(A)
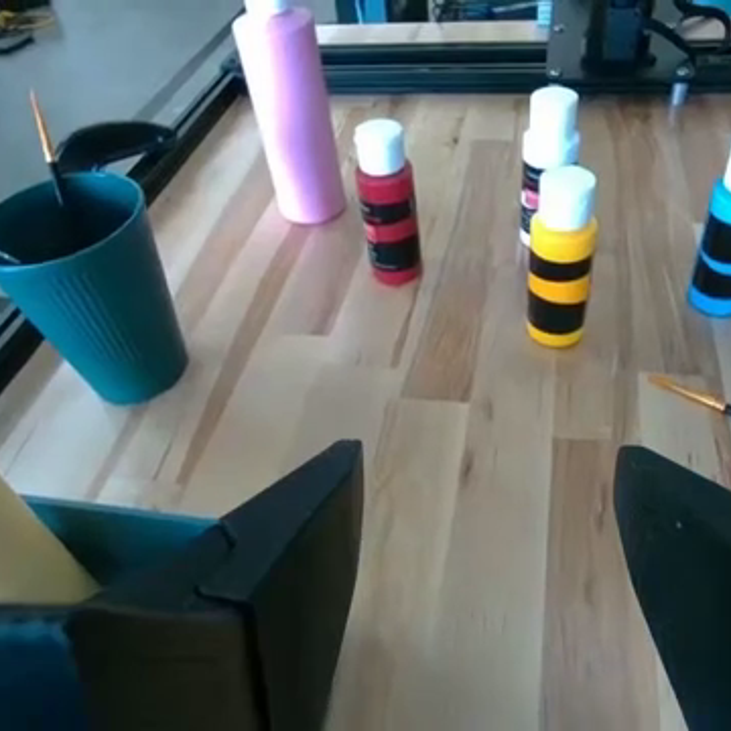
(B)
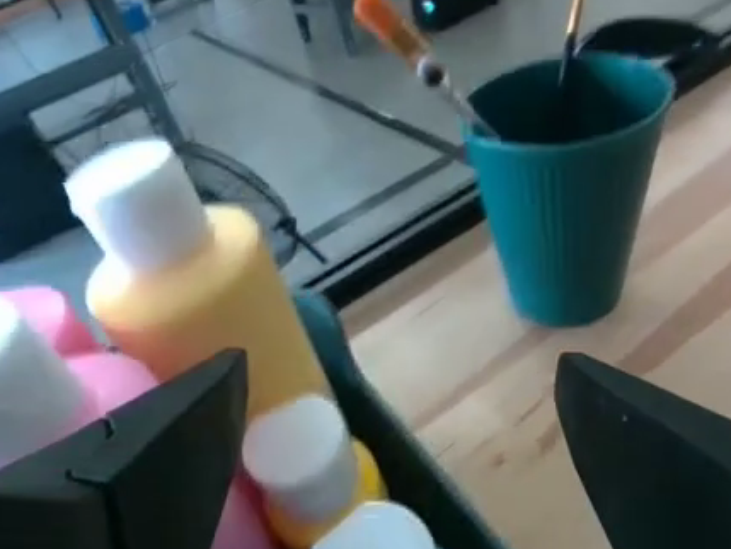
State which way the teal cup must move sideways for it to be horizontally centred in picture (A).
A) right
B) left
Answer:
A
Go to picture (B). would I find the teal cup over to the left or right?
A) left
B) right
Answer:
B
